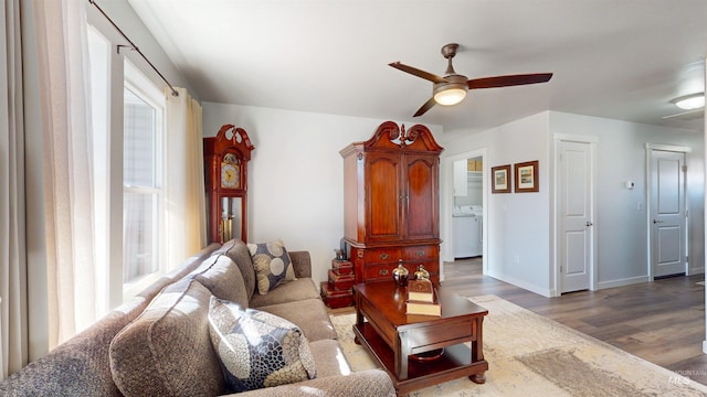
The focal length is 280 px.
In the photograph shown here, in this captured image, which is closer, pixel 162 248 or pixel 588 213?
pixel 162 248

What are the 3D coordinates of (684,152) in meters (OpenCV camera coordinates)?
(5.16, -0.72, 4.32)

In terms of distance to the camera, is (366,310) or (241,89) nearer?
(366,310)

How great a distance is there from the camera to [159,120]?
2.21 meters

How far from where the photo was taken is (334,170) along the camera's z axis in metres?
3.66

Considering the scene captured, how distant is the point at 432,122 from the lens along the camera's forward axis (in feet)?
13.3

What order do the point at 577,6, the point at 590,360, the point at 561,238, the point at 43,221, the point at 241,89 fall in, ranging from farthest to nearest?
the point at 561,238 > the point at 241,89 > the point at 590,360 > the point at 577,6 > the point at 43,221

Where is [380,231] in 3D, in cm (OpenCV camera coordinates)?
(31, 37, 317)

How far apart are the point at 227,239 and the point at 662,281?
19.6 ft

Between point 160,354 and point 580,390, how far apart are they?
2.31 metres

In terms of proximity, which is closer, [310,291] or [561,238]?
[310,291]

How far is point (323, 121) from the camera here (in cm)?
363

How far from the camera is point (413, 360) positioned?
184 cm

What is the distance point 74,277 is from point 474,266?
535 cm

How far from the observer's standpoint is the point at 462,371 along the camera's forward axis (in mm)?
1737

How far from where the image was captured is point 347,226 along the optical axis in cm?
353

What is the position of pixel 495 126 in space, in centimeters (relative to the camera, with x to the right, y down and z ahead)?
(215, -109, 419)

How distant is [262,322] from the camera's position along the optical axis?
939mm

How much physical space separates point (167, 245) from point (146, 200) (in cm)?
38

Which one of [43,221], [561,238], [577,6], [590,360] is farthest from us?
[561,238]

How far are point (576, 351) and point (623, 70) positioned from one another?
240cm

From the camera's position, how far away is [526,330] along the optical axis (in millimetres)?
2521

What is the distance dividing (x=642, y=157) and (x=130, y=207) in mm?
6135
